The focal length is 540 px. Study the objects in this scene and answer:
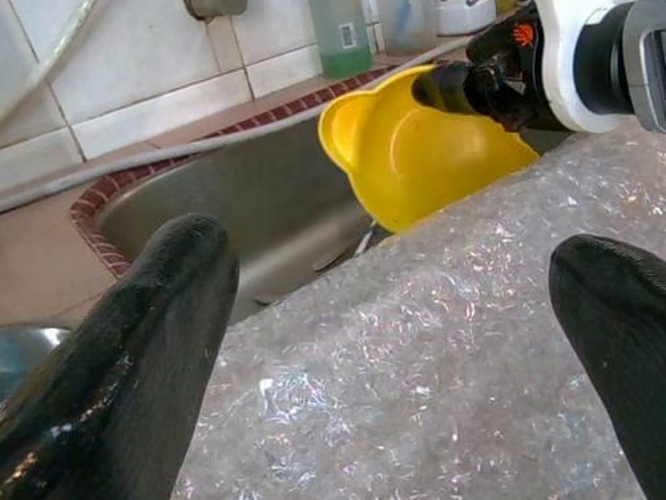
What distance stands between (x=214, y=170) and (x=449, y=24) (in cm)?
39.5

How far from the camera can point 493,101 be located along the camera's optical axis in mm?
260

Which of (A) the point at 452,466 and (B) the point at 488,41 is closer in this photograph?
(A) the point at 452,466

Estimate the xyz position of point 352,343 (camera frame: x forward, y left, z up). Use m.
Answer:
(0.165, -0.006, -0.029)

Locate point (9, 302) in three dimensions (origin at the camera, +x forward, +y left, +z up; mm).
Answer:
(316, 186, -30)

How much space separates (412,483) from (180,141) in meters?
0.47

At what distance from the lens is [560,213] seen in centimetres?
20.5

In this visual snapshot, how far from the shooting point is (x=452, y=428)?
5.61 inches

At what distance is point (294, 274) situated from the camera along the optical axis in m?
0.56

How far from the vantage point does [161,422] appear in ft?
0.23

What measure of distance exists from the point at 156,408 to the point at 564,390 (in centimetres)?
11.7

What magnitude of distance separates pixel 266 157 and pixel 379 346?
0.41m

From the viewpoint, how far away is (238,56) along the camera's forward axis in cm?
59.4

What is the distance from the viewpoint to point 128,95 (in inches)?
21.11

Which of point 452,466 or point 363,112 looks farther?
point 363,112

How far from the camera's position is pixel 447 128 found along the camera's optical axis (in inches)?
13.85

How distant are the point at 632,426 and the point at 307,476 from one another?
3.39 inches

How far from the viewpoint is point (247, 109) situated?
587 mm

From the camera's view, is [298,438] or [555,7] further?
[555,7]

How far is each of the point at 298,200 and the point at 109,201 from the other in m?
0.20

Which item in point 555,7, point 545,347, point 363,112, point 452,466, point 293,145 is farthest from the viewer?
point 293,145

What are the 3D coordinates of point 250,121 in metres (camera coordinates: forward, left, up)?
(0.545, 0.084, 0.131)

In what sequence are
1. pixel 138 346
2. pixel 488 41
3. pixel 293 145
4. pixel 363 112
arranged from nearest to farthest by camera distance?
pixel 138 346 → pixel 488 41 → pixel 363 112 → pixel 293 145
